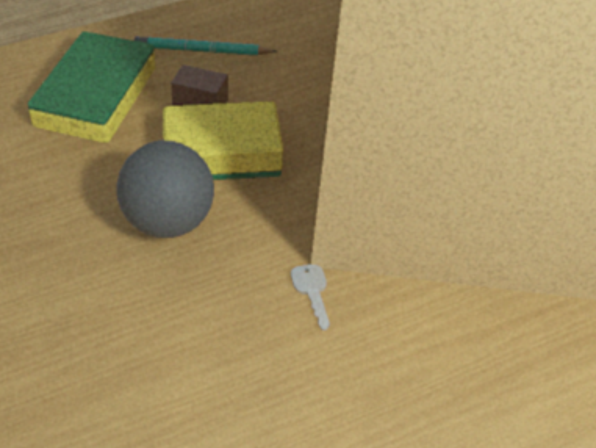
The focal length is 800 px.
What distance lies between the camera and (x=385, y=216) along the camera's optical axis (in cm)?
50.5

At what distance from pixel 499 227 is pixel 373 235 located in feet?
0.25

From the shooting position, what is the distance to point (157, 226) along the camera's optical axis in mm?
520

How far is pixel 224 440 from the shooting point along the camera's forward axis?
1.494 ft

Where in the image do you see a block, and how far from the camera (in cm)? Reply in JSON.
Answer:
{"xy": [199, 86], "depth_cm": 62.9}

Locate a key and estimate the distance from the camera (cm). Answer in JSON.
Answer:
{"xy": [312, 289], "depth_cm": 53.0}

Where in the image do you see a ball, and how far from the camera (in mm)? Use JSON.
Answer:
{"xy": [165, 188], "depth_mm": 509}

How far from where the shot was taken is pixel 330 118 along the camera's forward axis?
1.481 feet

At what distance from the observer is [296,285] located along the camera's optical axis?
20.92 inches

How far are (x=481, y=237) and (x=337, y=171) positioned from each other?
0.336ft

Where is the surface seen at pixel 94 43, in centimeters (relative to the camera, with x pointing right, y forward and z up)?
(-17.1, 66.5, 15.2)

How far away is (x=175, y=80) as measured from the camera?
0.63 m

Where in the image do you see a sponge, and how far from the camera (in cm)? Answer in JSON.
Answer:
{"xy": [230, 137], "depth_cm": 58.9}

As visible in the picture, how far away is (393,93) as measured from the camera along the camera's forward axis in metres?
0.44

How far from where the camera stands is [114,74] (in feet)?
2.09

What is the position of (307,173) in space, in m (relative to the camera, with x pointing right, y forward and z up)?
(0.006, 0.609, 0.038)
